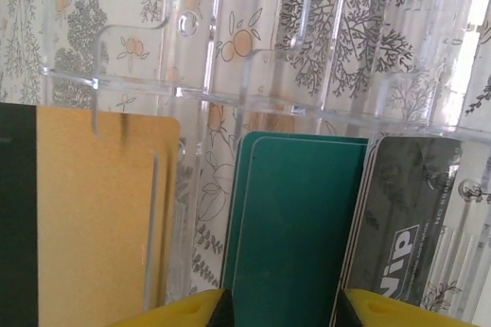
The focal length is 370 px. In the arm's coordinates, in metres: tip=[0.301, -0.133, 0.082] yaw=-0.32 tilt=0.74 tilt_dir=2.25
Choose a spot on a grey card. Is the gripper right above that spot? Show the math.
Grey card: pixel (402, 228)
Spot straight below the gripper: (302, 295)
Gap right in the image ≈ 0.017 m
Gap up in the image ≈ 0.015 m
Image right, in the arm's axes = (cos(yaw), sin(yaw)) = (cos(-0.32), sin(-0.32)) = (0.949, -0.315)
Image up, in the arm's axes = (-sin(yaw), cos(yaw)) = (0.315, 0.949)
Move = gap right × image right + gap up × image up = 0.017 × (0.949, -0.315) + 0.015 × (0.315, 0.949) = (0.021, 0.009) m
New position = tip + move = (0.301, -0.133) + (0.021, 0.009) = (0.322, -0.124) m
Distance to move = √(0.021² + 0.009²) = 0.023 m
Lined up (within 0.02 m)? 0.023 ≥ 0.02, so no
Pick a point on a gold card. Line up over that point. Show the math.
Gold card: pixel (95, 218)
Spot straight below the gripper: (302, 295)
Gap right in the image ≈ -0.044 m
Gap up in the image ≈ 0.021 m
Image right, in the arm's axes = (cos(yaw), sin(yaw)) = (cos(-0.32), sin(-0.32)) = (0.949, -0.315)
Image up, in the arm's axes = (-sin(yaw), cos(yaw)) = (0.315, 0.949)
Move = gap right × image right + gap up × image up = -0.044 × (0.949, -0.315) + 0.021 × (0.315, 0.949) = (-0.035, 0.034) m
New position = tip + move = (0.301, -0.133) + (-0.035, 0.034) = (0.266, -0.099) m
Distance to move = √((-0.035)² + 0.034²) = 0.049 m
Lined up already (within 0.02 m)? 0.049 ≥ 0.02, so no
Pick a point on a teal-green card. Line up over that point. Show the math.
Teal-green card: pixel (289, 256)
Spot straight below the gripper: (302, 295)
Gap right in the image ≈ -0.002 m
Gap up in the image ≈ 0.011 m
Image right, in the arm's axes = (cos(yaw), sin(yaw)) = (cos(-0.32), sin(-0.32)) = (0.949, -0.315)
Image up, in the arm's axes = (-sin(yaw), cos(yaw)) = (0.315, 0.949)
Move = gap right × image right + gap up × image up = -0.002 × (0.949, -0.315) + 0.011 × (0.315, 0.949) = (0.002, 0.011) m
New position = tip + move = (0.301, -0.133) + (0.002, 0.011) = (0.303, -0.122) m
Distance to move = √(0.002² + 0.011²) = 0.011 m
Lined up already (within 0.02 m)? 0.011 < 0.02, so yes
